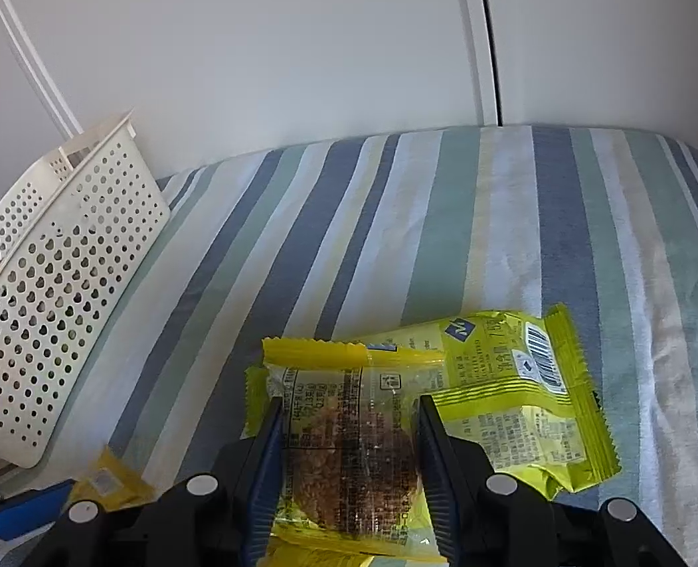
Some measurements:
- Is the camera closer to the spot at <159, 451> than to the spot at <115, 68>? Reply YES or NO.
- YES
- For the spot at <458, 34> and the spot at <305, 344>, which is farther from the camera?
- The spot at <458, 34>
- For this image, is the spot at <216, 109> less than 10 cm away from the camera? Reply YES or NO.
- NO
- In three-dimensional space, how far apart are the spot at <115, 68> and the spot at <495, 441>?
- 42.2 cm
- Is the spot at <190, 395> at less than 10 cm from the camera? Reply YES or NO.
- NO
